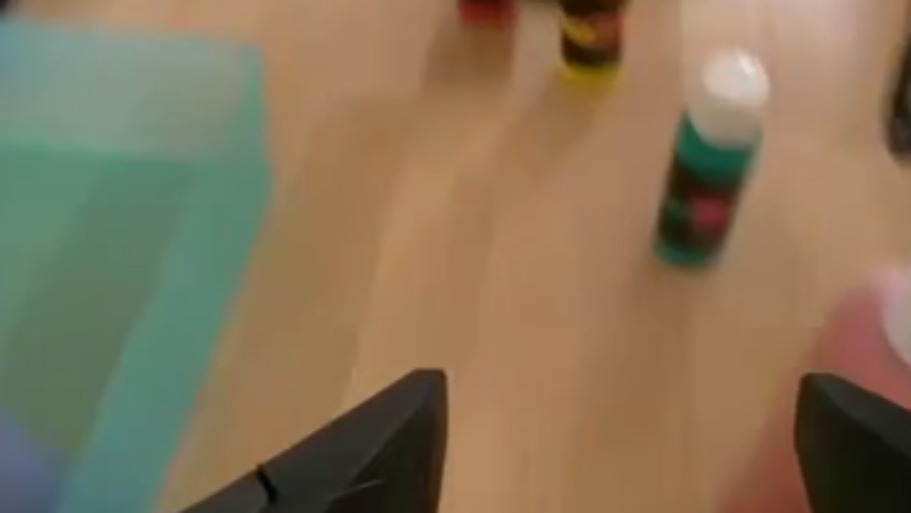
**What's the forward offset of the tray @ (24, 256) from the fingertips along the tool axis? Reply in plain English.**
Roughly 24.4 centimetres.

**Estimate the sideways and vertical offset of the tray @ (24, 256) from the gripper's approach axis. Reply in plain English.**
The gripper should go 24.1 centimetres to the left and 6.5 centimetres down.

